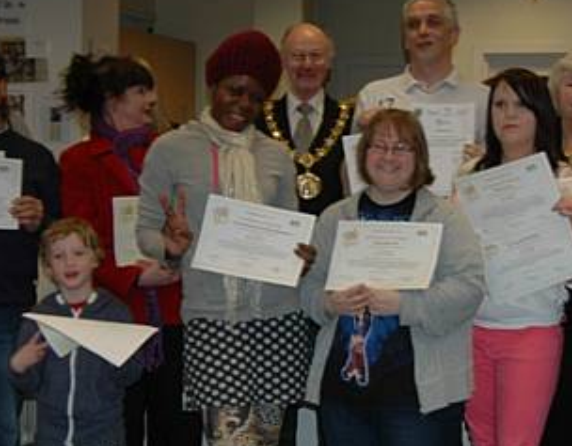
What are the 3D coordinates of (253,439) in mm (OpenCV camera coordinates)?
(-87, 572, 3211)

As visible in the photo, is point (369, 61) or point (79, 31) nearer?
point (79, 31)

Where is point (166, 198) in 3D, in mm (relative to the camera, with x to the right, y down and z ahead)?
(-325, -66, 3373)

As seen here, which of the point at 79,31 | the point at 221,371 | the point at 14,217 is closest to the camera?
the point at 221,371

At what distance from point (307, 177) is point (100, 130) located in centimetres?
68

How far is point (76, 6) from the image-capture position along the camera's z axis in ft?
21.1

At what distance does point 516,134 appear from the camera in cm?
343

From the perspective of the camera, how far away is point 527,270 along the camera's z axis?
3.36 meters

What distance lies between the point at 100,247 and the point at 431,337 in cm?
107

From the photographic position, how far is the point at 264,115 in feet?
13.6

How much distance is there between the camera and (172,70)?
10.9m

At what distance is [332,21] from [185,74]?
5.07 ft

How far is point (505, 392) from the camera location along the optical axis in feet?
11.3

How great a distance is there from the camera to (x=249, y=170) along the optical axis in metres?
3.33

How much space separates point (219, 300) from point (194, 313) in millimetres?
85

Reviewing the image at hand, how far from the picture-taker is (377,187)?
128 inches

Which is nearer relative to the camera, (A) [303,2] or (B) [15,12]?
(B) [15,12]

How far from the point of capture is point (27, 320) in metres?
3.53

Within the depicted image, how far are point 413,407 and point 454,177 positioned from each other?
0.77m

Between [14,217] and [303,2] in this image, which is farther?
[303,2]

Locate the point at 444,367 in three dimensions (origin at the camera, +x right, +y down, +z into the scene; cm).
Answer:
(41, 38, 315)

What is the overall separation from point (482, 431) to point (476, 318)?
1.11 feet

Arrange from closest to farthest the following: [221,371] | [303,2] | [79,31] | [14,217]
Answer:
[221,371]
[14,217]
[79,31]
[303,2]
